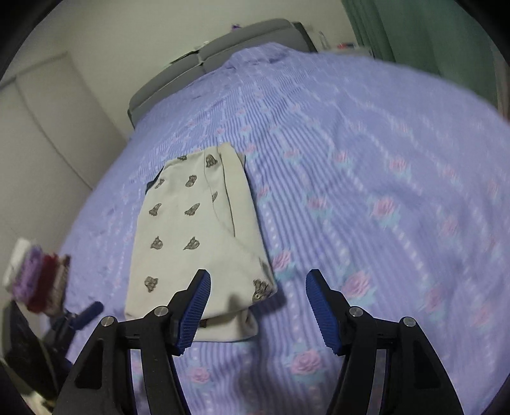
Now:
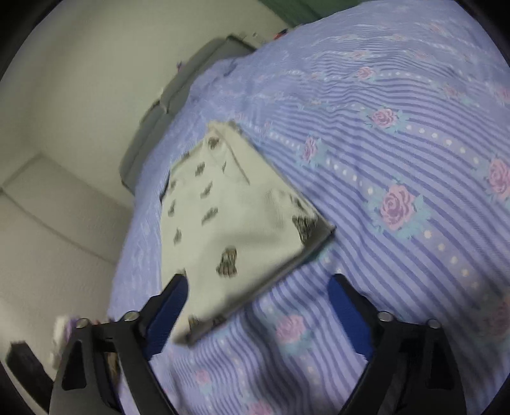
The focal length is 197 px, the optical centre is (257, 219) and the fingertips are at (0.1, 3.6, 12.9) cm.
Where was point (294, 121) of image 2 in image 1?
[289, 214]
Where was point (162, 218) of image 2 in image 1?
[142, 209]
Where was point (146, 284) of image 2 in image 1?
[109, 257]
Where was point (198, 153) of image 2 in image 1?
[193, 162]
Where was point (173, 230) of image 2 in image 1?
[152, 235]
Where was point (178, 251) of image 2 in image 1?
[153, 257]
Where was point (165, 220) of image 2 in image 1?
[144, 216]
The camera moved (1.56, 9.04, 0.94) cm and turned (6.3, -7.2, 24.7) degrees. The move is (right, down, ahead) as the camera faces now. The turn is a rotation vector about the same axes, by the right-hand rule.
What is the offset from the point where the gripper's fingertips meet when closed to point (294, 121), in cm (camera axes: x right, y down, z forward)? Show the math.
Match in image 1: (289, 214)
Lens distortion: too large to triangulate
Depth ≈ 17.3 cm
Right of the camera ≈ 3.6 cm
Down from the camera ≈ -9.6 cm
Offset = (right, down, depth) − fingertips = (3.6, -9.6, 17.3) − (0.1, 3.6, 12.9) = (3.5, -13.2, 4.4) cm
Is that point where the fingertips would close? no
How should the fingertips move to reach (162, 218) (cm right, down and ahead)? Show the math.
Match in image 1: (142, 209)
Lens distortion: too large to triangulate
Depth ≈ 26.4 cm
Right of the camera ≈ -13.9 cm
Down from the camera ≈ -0.2 cm
Offset = (right, down, depth) − fingertips = (-13.9, -0.2, 26.4) − (0.1, 3.6, 12.9) = (-14.0, -3.8, 13.5) cm
Is that point where the fingertips would close? no
